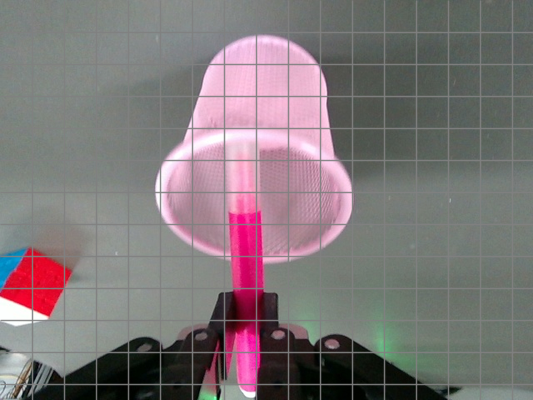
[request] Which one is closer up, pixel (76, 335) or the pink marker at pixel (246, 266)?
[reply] The pink marker at pixel (246, 266)
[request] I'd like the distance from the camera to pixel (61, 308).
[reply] About 19.0 inches
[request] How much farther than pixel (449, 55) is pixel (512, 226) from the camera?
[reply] About 4.5 inches
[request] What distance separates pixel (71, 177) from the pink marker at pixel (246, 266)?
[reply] About 8.4 inches
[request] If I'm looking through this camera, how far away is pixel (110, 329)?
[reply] About 21.5 inches
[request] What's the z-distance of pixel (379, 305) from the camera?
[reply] About 17.2 inches
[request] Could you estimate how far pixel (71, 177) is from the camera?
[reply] About 10.9 inches
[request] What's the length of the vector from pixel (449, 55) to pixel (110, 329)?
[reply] About 23.7 inches
